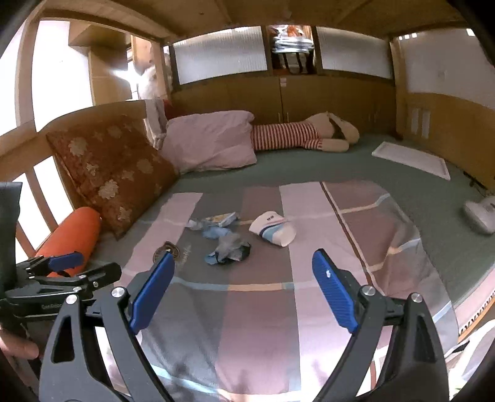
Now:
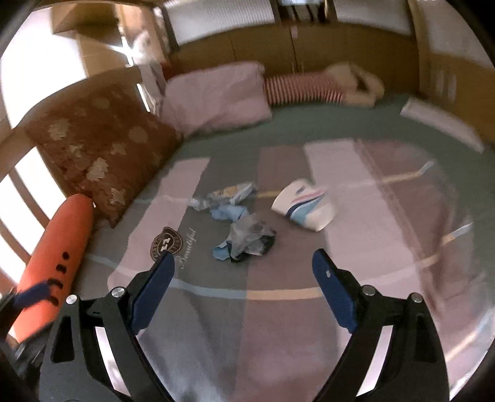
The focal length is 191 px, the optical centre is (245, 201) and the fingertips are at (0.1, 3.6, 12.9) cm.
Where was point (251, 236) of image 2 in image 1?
[233, 246]
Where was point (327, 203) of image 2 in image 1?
[289, 227]
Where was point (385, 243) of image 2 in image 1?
[335, 255]
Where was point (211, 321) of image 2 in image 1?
[202, 305]
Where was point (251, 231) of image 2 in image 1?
[233, 243]
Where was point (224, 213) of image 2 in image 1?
[214, 233]
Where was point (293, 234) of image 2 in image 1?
[264, 247]
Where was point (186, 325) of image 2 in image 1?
[183, 308]
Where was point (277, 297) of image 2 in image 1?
[252, 288]
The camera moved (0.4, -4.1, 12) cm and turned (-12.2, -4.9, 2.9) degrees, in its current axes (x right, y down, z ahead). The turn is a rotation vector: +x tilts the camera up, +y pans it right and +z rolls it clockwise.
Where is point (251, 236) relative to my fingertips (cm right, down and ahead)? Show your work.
Same point in image 1: (233, 246)
Lens distortion: small
Without the rotation = (233, 246) rotated by (12.2, 4.9, -2.9) degrees = (251, 205)
Disparity in y = 205 - 236 = -31 px
Pixels from centre = 205 - 201 = 4 px
Depth = (focal length * move down - pixels from centre * move ahead) / disparity = (191 * (-4.1) - 4 * 12) / (-31) = (-783.1 - 48) / (-31) = -831.1 / (-31) = 26.8 cm
Right of the camera = (x - centre x) * depth / focal length = (251 - 245) * 26.8 / 191 = 0.8 cm
Down from the camera = (y - centre y) * depth / focal length = (236 - 201) * 26.8 / 191 = 4.9 cm
Offset = (right, down, depth) - fingertips = (0.8, 4.9, 26.8) - (0.1, 3.6, 12.9) = (0.7, 1.3, 13.9) cm
Between the fingers? no
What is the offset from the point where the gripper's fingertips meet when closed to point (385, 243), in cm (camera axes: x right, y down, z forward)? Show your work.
Same point in image 1: (335, 255)
Lens distortion: too large to triangulate
Depth ≈ 23.6 cm
Right of the camera ≈ 22.0 cm
Down from the camera ≈ 6.7 cm
Offset = (right, down, depth) - fingertips = (22.0, 6.7, 23.6) - (0.1, 3.6, 12.9) = (21.9, 3.1, 10.7) cm
Between the fingers? no
